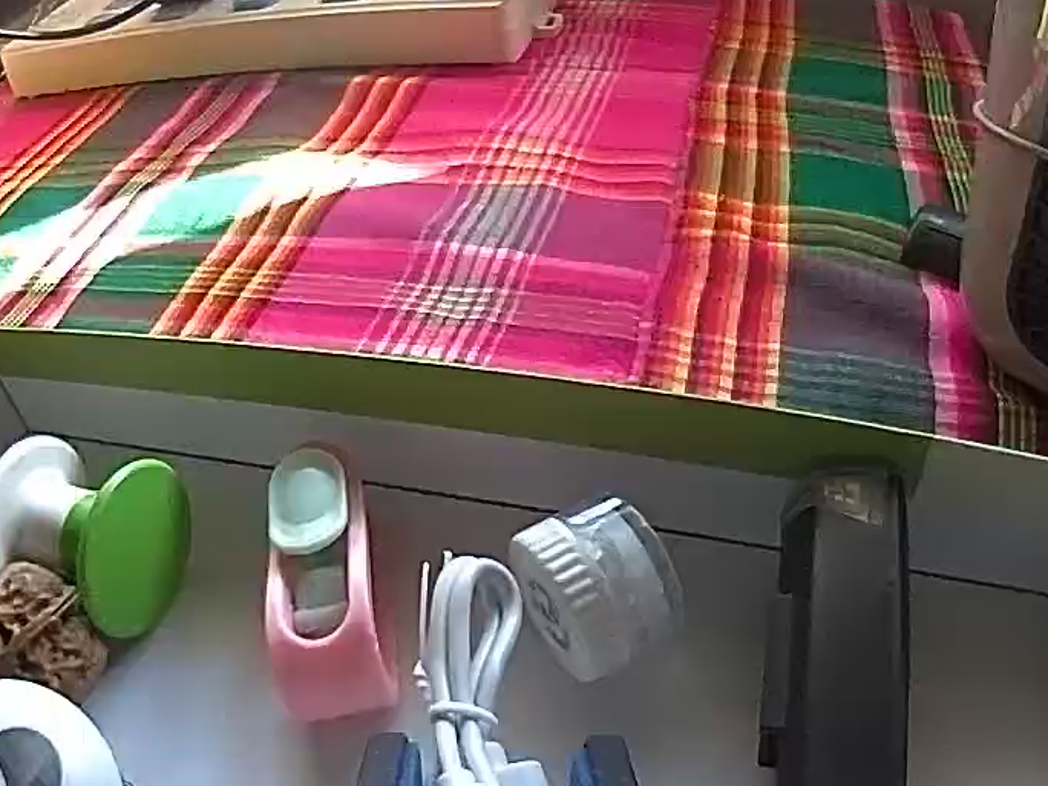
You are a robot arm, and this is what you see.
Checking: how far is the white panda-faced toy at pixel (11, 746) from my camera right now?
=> Around 0.117 metres.
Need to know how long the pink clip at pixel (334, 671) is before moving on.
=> I'd put the pink clip at pixel (334, 671) at 0.048 metres.
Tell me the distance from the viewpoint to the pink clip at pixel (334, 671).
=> 0.148 metres, roughly.
